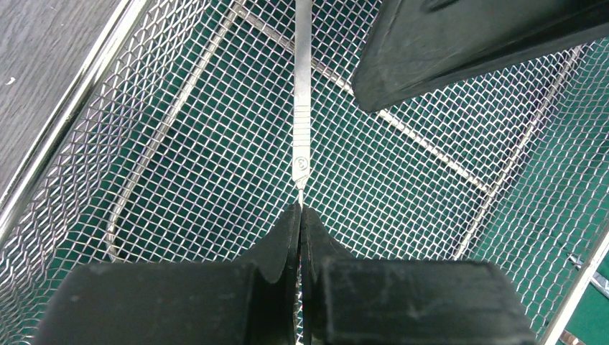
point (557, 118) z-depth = 0.22 m
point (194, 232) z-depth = 0.18 m
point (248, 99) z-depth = 0.17 m
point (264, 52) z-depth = 0.17 m
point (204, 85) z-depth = 0.17 m
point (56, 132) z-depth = 0.10 m
